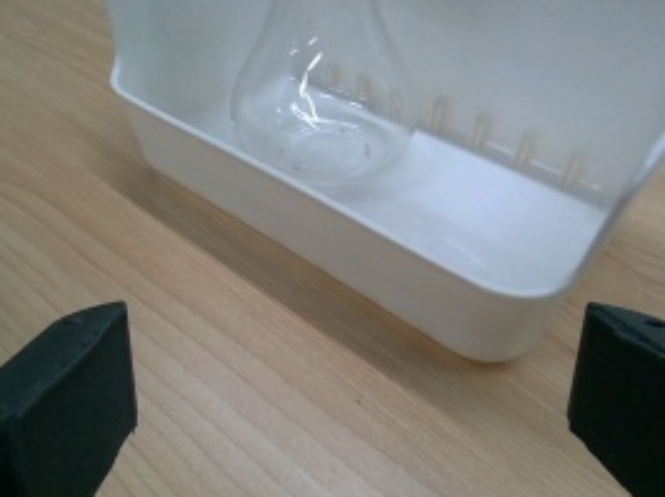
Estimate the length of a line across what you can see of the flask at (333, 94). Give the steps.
Real span ≈ 10.0 cm
Edges: (233, 94), (408, 94)
Span in the image = 408 - 233 = 175 px
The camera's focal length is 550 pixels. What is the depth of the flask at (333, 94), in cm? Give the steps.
Distance = focal length × real span / span in the image = 550 × 10.0 / 175 = 31.4 cm
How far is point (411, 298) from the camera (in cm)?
19.1
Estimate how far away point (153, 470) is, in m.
0.181
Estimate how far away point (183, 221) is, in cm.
26.2
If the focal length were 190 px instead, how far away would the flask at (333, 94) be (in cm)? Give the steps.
Distance = focal length × real span / span in the image = 190 × 10.0 / 175 = 10.9 cm
